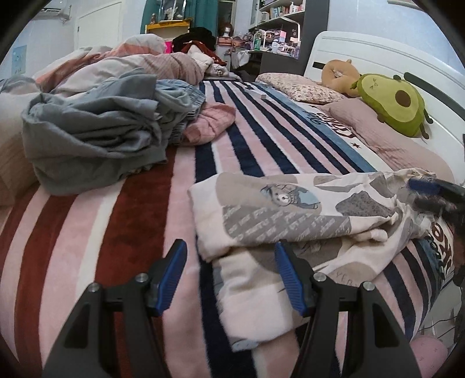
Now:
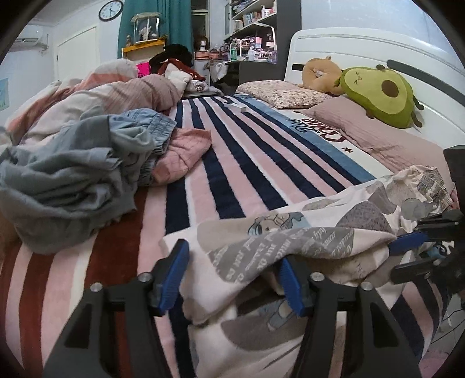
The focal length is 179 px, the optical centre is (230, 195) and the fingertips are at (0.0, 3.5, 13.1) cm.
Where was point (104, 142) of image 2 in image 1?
[148, 97]
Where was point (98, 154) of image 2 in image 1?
[148, 103]
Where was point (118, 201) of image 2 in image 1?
[154, 149]
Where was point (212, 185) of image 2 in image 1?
[237, 151]
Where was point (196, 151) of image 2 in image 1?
[223, 122]
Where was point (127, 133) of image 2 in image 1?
[170, 94]
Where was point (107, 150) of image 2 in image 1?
[155, 102]
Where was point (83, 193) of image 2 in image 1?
[121, 138]
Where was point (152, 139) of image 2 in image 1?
[190, 103]
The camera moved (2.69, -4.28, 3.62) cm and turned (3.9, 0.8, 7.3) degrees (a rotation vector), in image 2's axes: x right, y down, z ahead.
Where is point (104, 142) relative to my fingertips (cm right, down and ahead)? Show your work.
Same point in image 1: (148, 97)
Lens distortion: too large to triangulate
Depth ≈ 18.5 cm
Right of the camera ≈ -16.8 cm
Down from the camera ≈ -7.1 cm
From the fingertips = (right, down, depth) − fingertips = (-16.8, -7.1, 18.5) − (0.0, 3.5, 13.1) = (-16.8, -10.6, 5.4) cm
Between the fingers? no
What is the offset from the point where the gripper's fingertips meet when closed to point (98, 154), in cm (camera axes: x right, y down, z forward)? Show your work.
Same point in image 1: (148, 103)
Lens distortion: too large to triangulate
Depth ≈ 15.3 cm
Right of the camera ≈ -14.6 cm
Down from the camera ≈ -4.5 cm
From the fingertips = (right, down, depth) − fingertips = (-14.6, -4.5, 15.3) − (0.0, 3.5, 13.1) = (-14.6, -8.0, 2.2) cm
Between the fingers? no
